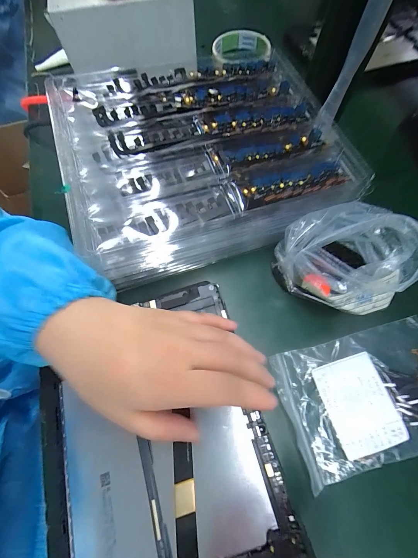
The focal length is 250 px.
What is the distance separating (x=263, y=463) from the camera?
17.8cm

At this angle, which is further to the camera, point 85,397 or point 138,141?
point 138,141

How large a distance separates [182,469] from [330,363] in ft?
0.471

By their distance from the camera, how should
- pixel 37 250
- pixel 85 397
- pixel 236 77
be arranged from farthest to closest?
pixel 236 77, pixel 37 250, pixel 85 397

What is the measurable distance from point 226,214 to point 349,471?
0.749ft

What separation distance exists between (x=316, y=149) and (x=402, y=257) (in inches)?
5.24

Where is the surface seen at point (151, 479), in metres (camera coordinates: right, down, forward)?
(-0.040, 0.141, 0.176)

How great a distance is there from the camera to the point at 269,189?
0.241m

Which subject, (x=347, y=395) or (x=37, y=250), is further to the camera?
(x=347, y=395)

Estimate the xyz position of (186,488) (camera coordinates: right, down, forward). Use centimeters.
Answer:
(-1.6, 14.5, 17.3)

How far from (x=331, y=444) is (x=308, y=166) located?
0.818 ft

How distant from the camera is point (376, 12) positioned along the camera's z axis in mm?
203

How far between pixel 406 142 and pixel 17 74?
846mm

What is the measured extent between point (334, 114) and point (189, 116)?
15.9cm

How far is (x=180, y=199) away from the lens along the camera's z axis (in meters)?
0.227

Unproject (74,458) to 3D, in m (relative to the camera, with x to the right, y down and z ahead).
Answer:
(-0.097, 0.130, 0.181)

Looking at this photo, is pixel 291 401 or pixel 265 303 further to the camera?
pixel 265 303

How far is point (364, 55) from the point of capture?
0.232m

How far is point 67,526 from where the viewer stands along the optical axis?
0.548 feet

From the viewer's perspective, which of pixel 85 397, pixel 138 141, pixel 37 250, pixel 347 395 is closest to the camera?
pixel 85 397

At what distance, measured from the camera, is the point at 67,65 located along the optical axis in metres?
0.357

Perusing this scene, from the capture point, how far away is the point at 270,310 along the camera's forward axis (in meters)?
0.243
